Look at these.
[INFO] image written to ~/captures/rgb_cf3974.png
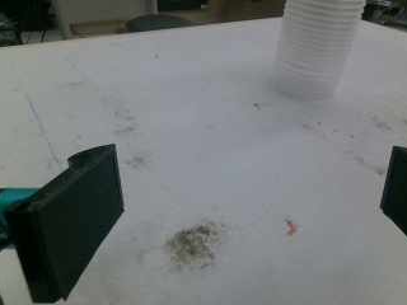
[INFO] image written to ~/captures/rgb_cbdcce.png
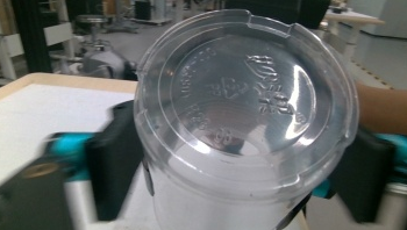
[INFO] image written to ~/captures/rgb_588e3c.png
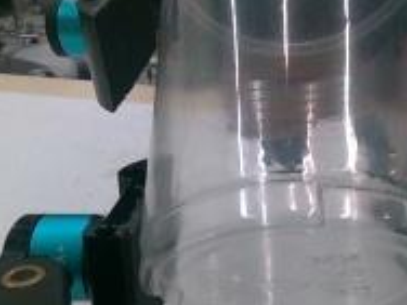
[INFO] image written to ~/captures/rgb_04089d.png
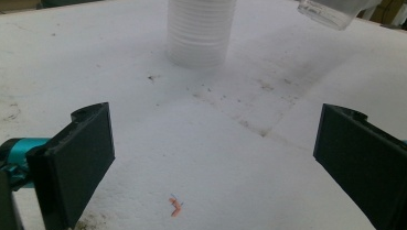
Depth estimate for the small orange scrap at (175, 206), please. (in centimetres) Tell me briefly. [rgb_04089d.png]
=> About 13.5 cm from the camera.
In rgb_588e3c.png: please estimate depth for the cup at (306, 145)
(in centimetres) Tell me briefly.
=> Looks like 7.6 cm.
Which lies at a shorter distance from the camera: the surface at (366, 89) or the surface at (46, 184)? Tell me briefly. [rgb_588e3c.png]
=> It looks like the surface at (366, 89) is nearer.
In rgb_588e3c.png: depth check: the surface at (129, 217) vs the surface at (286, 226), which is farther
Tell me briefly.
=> The surface at (129, 217), by depth.
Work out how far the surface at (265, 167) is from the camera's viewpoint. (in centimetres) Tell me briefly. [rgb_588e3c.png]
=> The depth is 7.6 cm.
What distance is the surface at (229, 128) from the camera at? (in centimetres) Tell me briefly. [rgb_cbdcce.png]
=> 8.2 cm or so.
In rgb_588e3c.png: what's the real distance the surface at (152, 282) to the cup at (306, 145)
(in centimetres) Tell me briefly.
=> 3.6 cm or so.
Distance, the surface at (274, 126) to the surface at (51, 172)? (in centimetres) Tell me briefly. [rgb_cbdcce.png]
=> Around 6.6 cm, point to point.
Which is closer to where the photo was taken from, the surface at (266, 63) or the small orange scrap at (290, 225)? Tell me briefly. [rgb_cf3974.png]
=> I'd say the small orange scrap at (290, 225).
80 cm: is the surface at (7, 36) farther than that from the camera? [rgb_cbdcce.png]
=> Yes
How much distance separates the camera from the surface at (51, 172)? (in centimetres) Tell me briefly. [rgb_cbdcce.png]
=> It's roughly 6.6 cm from the lens.
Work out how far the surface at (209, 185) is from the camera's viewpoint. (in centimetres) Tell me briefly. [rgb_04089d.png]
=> Estimated at 14.9 cm.
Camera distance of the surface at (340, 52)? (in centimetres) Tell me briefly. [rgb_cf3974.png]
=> Roughly 24.7 cm.
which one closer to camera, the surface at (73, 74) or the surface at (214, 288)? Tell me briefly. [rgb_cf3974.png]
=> The surface at (214, 288) is closer to the camera.
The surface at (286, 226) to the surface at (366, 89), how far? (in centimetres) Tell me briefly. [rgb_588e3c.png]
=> I get 2.7 cm.
